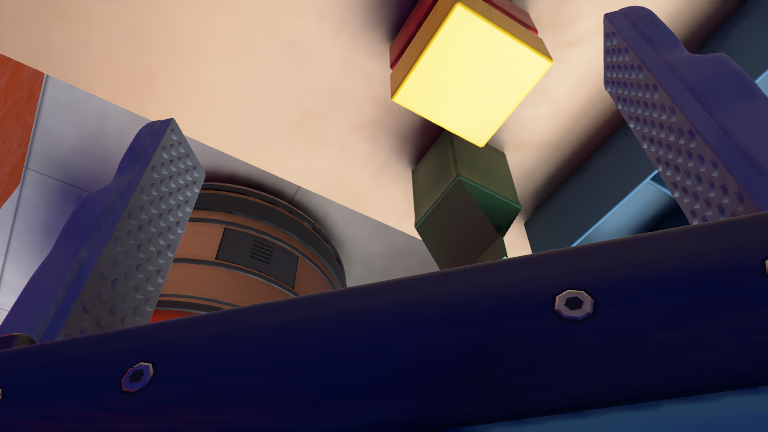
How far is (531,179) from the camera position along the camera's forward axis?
37.3 cm

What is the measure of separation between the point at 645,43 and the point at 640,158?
0.720 feet

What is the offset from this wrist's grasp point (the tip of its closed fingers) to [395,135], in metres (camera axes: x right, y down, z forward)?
(0.007, -0.019, 0.200)

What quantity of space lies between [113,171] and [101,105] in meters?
0.17

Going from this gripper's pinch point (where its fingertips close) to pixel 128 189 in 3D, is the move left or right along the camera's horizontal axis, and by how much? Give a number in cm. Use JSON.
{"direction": "left", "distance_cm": 5.8}

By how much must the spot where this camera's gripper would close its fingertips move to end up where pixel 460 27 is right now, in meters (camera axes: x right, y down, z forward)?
(0.033, -0.051, 0.097)

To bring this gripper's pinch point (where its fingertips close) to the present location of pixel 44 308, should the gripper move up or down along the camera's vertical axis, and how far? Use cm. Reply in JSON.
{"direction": "down", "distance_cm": 4.7}

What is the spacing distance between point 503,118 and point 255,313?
227 millimetres

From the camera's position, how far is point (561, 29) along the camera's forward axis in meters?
0.31

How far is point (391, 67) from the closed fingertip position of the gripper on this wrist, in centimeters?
15.1

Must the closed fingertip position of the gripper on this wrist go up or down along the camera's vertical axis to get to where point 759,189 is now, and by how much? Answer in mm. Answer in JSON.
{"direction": "down", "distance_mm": 26}

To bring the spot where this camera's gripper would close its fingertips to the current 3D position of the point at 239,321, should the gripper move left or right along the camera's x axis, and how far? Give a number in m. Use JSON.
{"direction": "left", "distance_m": 0.018}

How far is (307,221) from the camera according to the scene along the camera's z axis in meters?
1.28

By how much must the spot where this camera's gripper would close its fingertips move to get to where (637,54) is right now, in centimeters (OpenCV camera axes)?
(5.2, -0.3, -3.2)

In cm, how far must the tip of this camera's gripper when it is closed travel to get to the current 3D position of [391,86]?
13.0

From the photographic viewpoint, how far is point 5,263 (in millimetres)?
1465

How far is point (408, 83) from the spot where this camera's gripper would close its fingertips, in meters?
0.12

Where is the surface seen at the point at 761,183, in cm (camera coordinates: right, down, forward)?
(5.5, -0.5, 8.3)

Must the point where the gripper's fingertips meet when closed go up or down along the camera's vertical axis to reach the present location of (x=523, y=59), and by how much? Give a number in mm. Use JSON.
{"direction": "up", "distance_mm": 40}

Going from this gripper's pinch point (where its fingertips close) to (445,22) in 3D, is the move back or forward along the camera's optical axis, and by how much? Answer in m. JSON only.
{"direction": "forward", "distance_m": 0.095}
